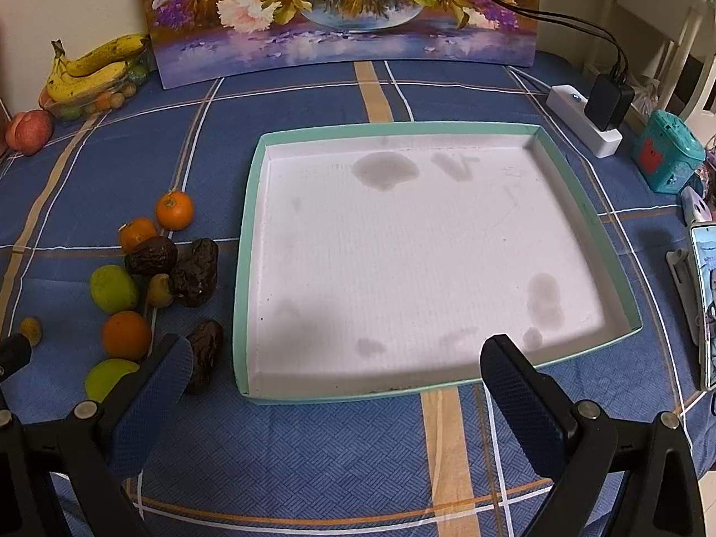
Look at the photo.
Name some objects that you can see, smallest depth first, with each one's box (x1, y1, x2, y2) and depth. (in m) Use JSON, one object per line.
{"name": "green fruit", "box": [84, 359, 139, 403], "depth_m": 0.174}
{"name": "orange fruit", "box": [102, 310, 151, 361], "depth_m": 0.199}
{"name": "dark brown dried date", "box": [185, 319, 223, 395], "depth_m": 0.207}
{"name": "green fruit", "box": [90, 265, 138, 315], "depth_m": 0.216}
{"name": "dark brown dried date", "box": [170, 238, 218, 307], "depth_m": 0.222}
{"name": "dark brown dried date", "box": [125, 236, 178, 277], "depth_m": 0.235}
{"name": "orange fruit", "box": [118, 217, 157, 254], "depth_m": 0.249}
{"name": "white shallow box lid", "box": [233, 123, 641, 402], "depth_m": 0.252}
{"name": "orange fruit", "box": [156, 191, 195, 231], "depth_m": 0.265}
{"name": "white power strip", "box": [546, 85, 623, 158], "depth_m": 0.341}
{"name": "yellow banana", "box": [46, 41, 128, 102], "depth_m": 0.381}
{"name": "yellow banana", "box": [63, 34, 149, 77], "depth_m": 0.382}
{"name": "green fruit", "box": [127, 63, 149, 87], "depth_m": 0.436}

